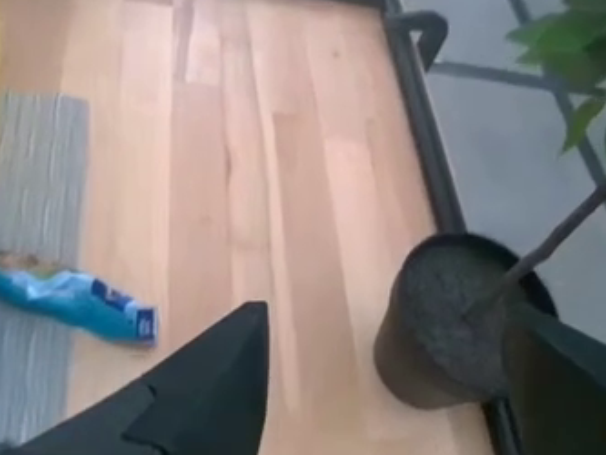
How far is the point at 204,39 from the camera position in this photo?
0.594 m

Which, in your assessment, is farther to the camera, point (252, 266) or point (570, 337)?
point (252, 266)

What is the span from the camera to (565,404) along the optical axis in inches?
3.22

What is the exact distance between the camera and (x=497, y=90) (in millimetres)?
2009

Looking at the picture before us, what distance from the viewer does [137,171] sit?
48.8 centimetres

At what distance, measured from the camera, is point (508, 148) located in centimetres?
186.4

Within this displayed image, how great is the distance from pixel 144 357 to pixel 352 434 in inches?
6.12

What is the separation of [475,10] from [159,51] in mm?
1977

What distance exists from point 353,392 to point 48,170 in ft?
0.955

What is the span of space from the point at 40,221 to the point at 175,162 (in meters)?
0.117

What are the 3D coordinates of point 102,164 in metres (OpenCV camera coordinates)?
(-0.161, -0.051, 0.484)

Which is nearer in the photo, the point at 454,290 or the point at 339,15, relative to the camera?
the point at 454,290

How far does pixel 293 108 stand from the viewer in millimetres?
577

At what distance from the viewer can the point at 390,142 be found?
58.7 cm

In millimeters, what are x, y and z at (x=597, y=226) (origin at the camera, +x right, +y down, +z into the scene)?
(940, -4, 1821)

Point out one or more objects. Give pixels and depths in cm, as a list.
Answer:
- blue wrapper (62, 290): 38.8 cm
- potted plant (452, 319): 38.2 cm

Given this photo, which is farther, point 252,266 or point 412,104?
point 412,104

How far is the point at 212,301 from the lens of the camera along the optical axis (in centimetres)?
44.3
